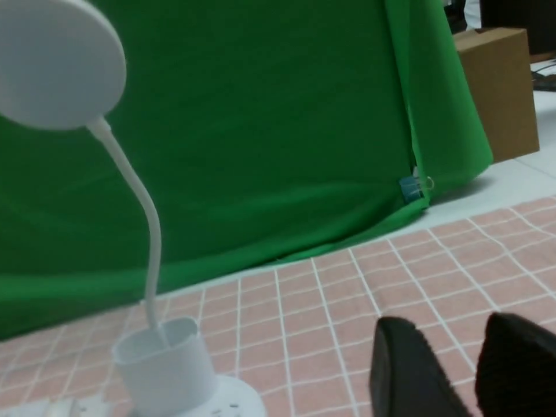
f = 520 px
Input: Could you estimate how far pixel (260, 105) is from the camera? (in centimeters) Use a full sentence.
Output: Seen from the camera, pixel (260, 105) lies at a depth of 62.5 cm.
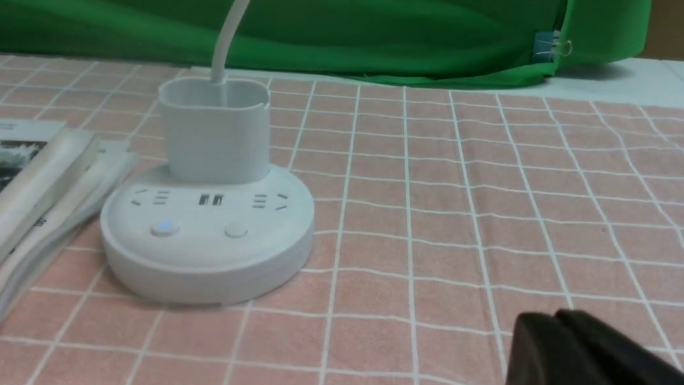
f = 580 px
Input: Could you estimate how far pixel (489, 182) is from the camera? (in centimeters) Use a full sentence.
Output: Seen from the camera, pixel (489, 182) lies at a depth of 46.5 cm.
